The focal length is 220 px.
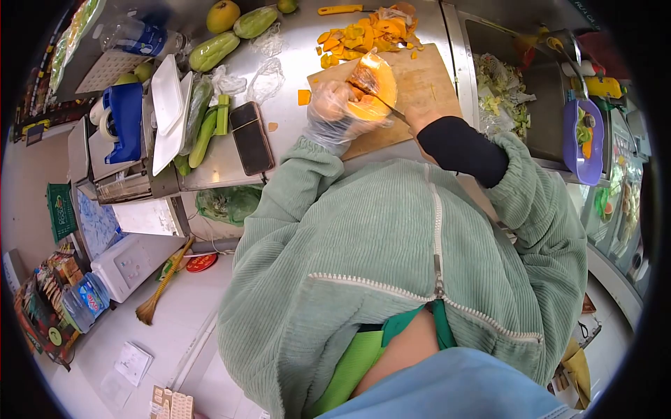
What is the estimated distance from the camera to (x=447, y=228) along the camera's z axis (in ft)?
0.687

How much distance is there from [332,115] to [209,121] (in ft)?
1.037

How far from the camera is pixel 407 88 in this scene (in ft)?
1.215

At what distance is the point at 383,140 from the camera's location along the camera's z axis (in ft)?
1.374

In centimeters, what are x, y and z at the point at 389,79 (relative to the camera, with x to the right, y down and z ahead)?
(9.7, -21.4, 29.0)

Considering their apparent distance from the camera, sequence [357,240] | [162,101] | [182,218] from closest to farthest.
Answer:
[357,240] → [162,101] → [182,218]

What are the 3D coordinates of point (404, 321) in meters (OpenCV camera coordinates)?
(0.060, 0.088, 0.147)

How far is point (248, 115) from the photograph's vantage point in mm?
526

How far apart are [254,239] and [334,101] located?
243 mm

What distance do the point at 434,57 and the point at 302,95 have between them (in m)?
0.304

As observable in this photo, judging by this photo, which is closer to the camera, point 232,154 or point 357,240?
point 357,240

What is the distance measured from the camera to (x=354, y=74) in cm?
29.6

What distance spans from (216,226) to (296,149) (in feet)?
4.969

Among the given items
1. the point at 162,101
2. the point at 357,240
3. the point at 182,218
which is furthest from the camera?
the point at 182,218

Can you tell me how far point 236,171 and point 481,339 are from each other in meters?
0.539

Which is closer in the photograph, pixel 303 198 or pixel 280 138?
pixel 303 198

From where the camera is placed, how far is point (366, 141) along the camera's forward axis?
1.368 feet

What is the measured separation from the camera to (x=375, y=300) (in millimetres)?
136

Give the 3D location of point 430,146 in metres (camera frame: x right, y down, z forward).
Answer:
(0.127, -0.080, 0.238)

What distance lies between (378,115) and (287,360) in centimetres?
33.6

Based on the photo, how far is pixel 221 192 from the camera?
1.240 meters

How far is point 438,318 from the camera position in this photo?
0.150 m

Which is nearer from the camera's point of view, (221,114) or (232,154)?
(221,114)
